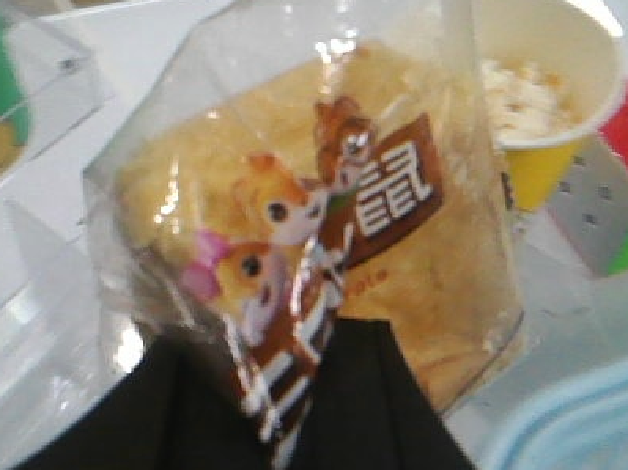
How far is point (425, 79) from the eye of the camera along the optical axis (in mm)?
124

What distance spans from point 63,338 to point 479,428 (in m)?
0.262

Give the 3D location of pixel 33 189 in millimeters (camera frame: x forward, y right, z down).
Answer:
(559, -206, -33)

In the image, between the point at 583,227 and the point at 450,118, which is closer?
the point at 450,118

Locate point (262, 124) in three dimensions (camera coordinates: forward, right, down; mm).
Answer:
(109, -7, -16)

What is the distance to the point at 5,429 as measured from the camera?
459mm

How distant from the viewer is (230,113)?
0.111 metres

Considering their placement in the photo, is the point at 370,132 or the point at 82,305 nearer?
the point at 370,132

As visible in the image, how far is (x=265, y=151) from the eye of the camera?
0.344 ft

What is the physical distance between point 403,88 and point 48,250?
0.456 metres

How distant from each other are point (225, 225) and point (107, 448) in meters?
0.031

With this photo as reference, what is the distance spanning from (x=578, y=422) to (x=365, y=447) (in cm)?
21.0

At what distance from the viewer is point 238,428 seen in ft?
0.301

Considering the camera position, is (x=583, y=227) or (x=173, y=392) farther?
(x=583, y=227)

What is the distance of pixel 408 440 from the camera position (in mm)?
88

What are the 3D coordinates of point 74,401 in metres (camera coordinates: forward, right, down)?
(0.472, -0.146, 0.101)

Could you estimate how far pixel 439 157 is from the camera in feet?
0.417

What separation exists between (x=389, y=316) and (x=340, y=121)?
3.5 cm

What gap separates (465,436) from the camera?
45.8 centimetres

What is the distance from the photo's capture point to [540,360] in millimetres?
486

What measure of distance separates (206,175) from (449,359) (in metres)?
0.061

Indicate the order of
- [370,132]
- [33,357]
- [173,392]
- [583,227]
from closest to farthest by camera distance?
[173,392] < [370,132] < [33,357] < [583,227]

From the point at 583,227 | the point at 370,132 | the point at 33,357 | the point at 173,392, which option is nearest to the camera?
the point at 173,392
